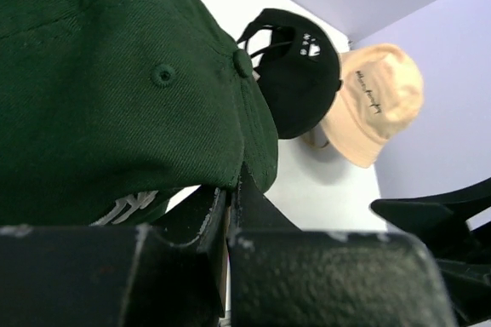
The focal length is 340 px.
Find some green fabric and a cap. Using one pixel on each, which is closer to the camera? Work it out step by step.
Green fabric: at (117, 93), depth ≈ 10.8 cm
Cap: at (298, 71), depth ≈ 38.9 cm
Compare the depths: 10.8 < 38.9
Closer: green fabric
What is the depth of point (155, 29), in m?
0.119
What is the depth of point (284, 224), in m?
0.080
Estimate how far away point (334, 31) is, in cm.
102.2
